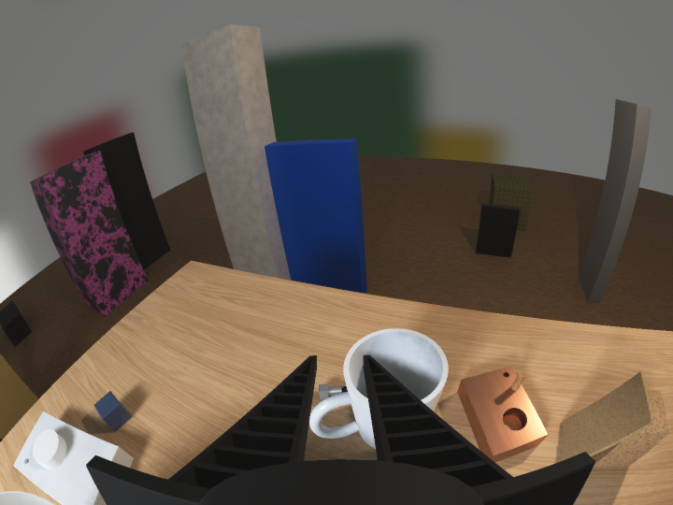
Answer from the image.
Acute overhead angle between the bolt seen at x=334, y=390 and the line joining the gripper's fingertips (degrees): 3
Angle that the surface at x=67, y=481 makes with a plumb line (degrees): 90
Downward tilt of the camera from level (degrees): 31
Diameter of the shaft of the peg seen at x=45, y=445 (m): 0.046
